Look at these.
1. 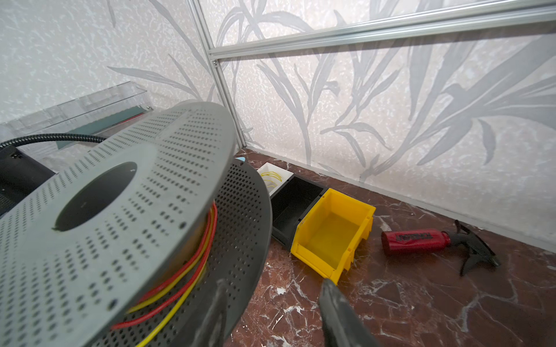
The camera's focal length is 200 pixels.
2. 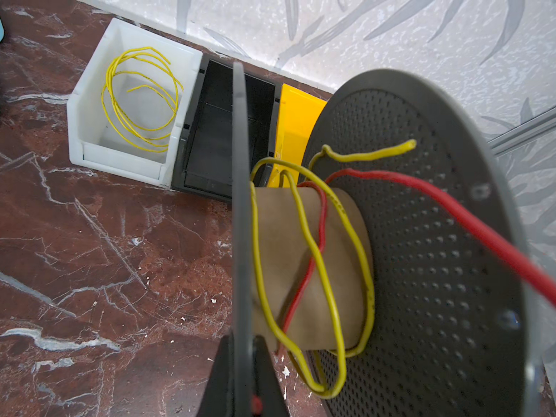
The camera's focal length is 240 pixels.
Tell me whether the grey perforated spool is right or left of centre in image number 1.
Left

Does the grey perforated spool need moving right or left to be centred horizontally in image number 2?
Left

